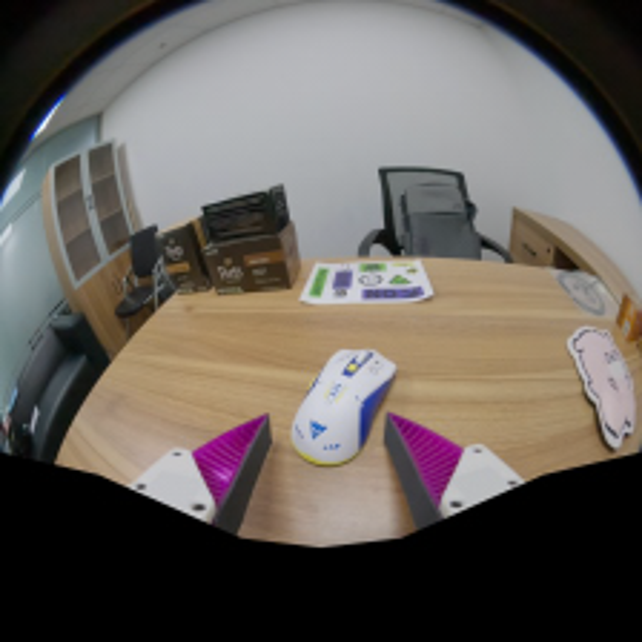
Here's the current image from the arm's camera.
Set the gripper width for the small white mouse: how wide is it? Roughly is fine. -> Around 0.05 m, I'd say.
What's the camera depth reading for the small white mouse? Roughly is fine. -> The camera is 0.18 m from the small white mouse.
